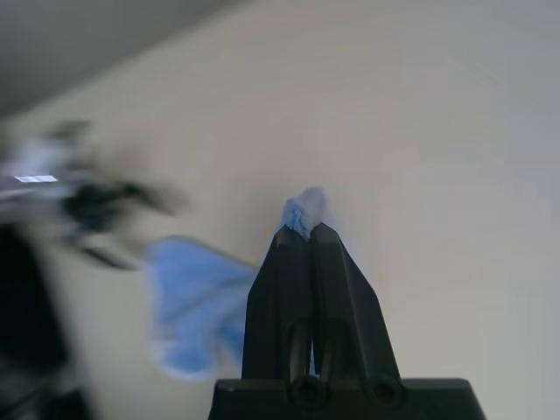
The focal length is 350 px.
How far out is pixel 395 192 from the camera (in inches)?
15.91
